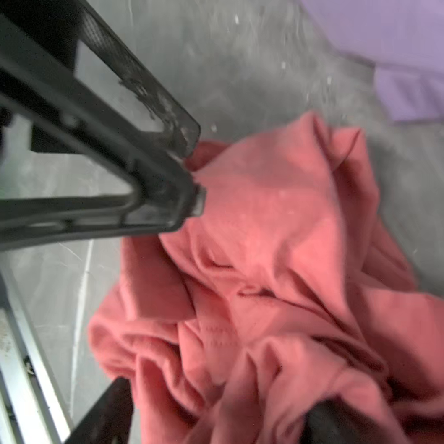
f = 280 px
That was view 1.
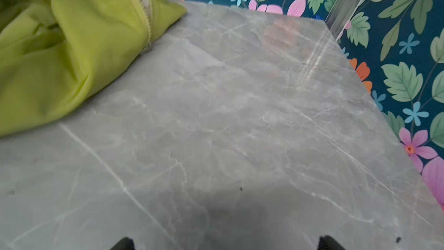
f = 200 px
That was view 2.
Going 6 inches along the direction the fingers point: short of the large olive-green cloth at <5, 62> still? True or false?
false
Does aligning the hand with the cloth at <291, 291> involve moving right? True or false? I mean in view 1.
true
